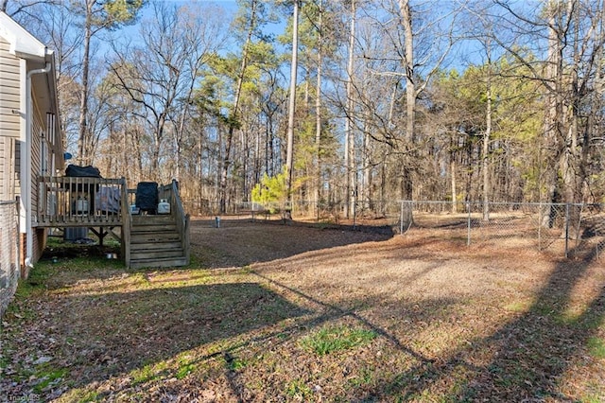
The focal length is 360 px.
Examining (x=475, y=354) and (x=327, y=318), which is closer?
(x=475, y=354)

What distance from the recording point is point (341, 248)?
10195mm

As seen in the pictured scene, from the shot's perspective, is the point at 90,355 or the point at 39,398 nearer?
the point at 39,398

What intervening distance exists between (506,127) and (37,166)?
14.6m

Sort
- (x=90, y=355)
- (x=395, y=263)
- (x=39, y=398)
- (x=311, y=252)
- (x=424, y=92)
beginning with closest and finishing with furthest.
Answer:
(x=39, y=398) < (x=90, y=355) < (x=395, y=263) < (x=311, y=252) < (x=424, y=92)

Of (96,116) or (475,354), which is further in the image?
(96,116)

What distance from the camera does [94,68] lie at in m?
22.1

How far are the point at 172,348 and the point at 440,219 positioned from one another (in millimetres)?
16359

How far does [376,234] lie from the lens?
13367 millimetres

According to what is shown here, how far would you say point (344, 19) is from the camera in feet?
48.8

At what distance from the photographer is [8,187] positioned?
5.61 metres

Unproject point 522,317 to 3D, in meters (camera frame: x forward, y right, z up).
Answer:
(4.41, 2.69, -1.42)

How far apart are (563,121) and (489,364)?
32.9 ft

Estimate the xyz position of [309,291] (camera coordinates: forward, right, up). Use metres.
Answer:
(5.61, 0.11, -1.40)

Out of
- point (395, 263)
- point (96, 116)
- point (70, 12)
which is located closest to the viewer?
point (395, 263)

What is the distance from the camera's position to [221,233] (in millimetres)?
13320

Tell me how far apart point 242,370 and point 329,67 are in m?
16.0

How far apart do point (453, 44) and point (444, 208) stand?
56.1 ft

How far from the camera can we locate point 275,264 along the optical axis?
7.89 metres

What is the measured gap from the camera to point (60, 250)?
877 cm

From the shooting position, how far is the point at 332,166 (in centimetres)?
1900

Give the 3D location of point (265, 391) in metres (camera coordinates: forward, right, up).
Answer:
(2.77, -0.29, -1.46)

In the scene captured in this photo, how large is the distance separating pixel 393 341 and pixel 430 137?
1056 centimetres
